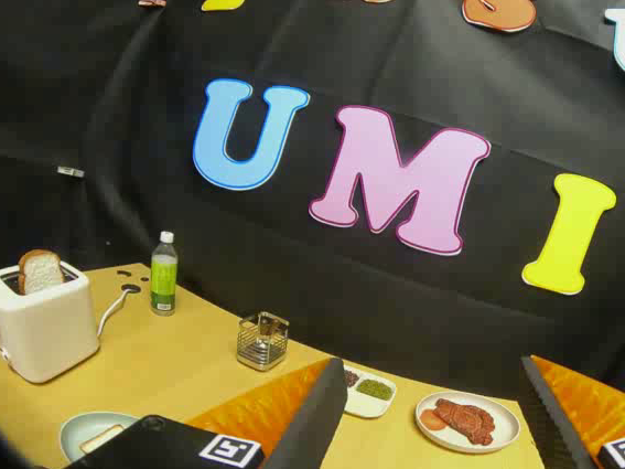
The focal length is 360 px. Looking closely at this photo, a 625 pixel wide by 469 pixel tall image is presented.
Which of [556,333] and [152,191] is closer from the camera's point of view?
[556,333]

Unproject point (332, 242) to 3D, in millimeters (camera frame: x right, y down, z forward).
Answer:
(45, 20, 829)

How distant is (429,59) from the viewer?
699 mm

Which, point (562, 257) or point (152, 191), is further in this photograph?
point (152, 191)

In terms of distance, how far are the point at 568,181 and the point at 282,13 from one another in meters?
0.900

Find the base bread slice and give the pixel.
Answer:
(100, 438)

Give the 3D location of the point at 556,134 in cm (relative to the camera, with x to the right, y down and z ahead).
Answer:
(50.6, -25.2, 61.4)

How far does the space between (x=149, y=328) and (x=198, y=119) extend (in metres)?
0.625

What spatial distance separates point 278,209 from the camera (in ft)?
2.871

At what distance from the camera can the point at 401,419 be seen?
564 millimetres

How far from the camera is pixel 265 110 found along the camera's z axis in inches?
34.04

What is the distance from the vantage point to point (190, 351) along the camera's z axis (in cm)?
69.8

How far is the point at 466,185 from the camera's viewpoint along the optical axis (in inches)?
27.59

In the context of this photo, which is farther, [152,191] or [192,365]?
[152,191]

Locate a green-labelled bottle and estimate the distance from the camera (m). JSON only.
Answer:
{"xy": [164, 274], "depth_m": 0.802}

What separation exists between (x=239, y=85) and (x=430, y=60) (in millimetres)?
501

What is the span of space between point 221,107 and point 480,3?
73.6cm

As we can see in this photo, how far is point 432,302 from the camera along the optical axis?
756 mm

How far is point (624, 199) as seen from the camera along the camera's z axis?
568mm
